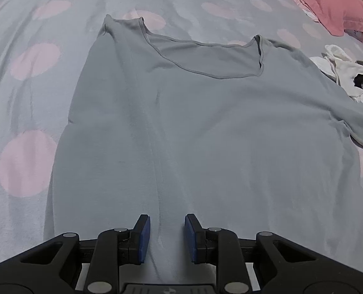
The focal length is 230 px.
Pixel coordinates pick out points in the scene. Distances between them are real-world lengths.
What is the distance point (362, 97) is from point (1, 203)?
2.115ft

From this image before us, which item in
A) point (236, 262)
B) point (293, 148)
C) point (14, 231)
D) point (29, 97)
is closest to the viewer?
point (236, 262)

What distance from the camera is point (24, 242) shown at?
6.15 inches

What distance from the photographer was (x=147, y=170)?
0.690 feet

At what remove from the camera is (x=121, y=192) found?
191 mm

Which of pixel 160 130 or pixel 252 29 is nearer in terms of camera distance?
pixel 160 130

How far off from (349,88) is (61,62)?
1.791 ft

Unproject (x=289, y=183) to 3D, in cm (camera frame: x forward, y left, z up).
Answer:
(25.0, -12.8, -4.1)

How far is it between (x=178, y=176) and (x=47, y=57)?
23.4cm

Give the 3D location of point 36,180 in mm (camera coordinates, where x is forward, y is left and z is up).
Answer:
(185, 135, -30)

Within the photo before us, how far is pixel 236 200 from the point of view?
22.4cm

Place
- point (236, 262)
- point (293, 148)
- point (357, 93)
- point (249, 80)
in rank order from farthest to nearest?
point (357, 93)
point (249, 80)
point (293, 148)
point (236, 262)

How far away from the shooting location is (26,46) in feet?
0.85

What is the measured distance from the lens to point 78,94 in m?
0.23

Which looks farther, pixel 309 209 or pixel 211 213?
pixel 309 209

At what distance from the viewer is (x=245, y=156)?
0.25 m

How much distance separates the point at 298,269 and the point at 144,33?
33.8 centimetres

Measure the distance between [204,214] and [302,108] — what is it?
0.23 metres

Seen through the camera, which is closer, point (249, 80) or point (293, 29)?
point (249, 80)

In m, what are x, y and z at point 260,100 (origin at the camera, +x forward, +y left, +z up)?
(0.300, -0.108, 0.064)

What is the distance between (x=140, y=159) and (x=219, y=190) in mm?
82

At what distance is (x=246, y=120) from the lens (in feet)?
0.91

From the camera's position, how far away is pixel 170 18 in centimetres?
36.1
